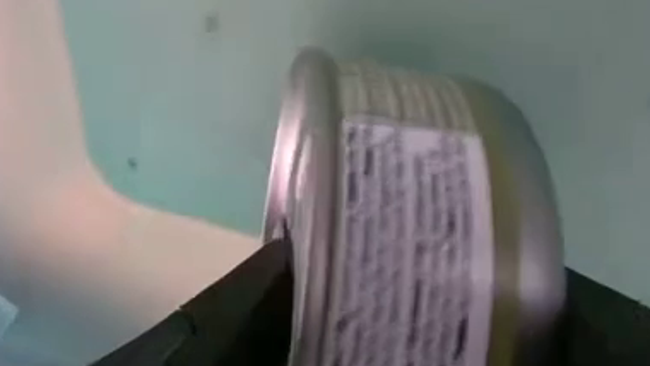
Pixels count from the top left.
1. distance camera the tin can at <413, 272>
0.077 meters.
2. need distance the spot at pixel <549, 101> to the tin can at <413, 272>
Estimated: 0.069 meters.
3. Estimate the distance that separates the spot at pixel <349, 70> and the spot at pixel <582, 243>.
Straight line: 0.086 meters.
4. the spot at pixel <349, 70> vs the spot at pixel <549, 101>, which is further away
The spot at pixel <549, 101> sits farther back.
